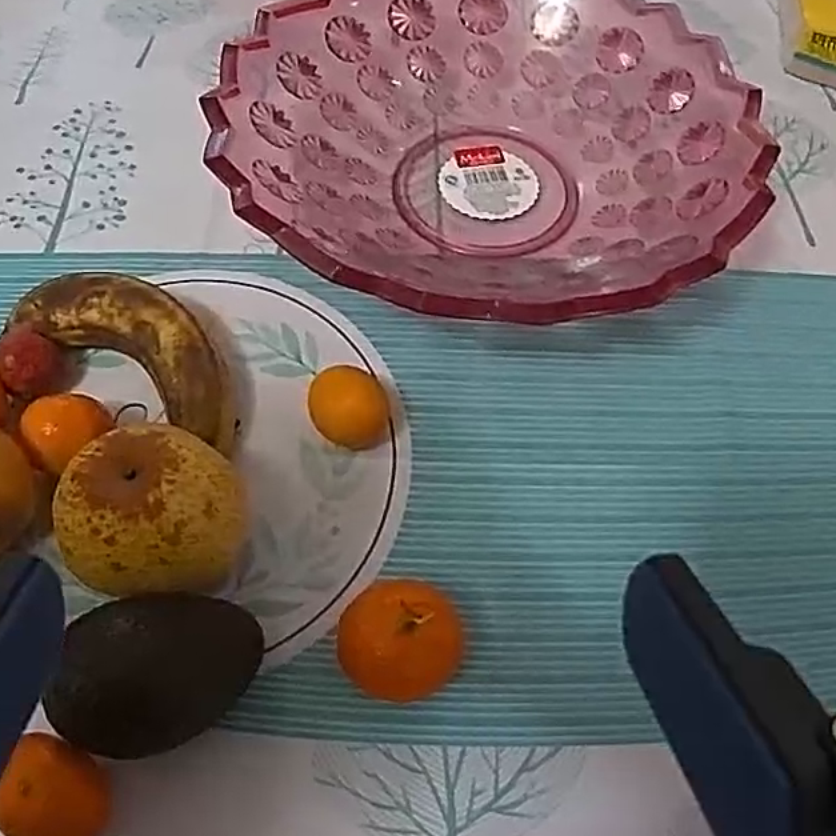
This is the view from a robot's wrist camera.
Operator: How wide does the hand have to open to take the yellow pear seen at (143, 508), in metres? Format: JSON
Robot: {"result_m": 0.071}
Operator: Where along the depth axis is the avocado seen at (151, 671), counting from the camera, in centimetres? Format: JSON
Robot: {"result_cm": 25.0}
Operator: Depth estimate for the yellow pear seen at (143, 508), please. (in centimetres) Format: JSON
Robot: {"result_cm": 27.3}
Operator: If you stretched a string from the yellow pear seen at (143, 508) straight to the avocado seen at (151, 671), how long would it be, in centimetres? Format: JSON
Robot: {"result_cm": 5.7}
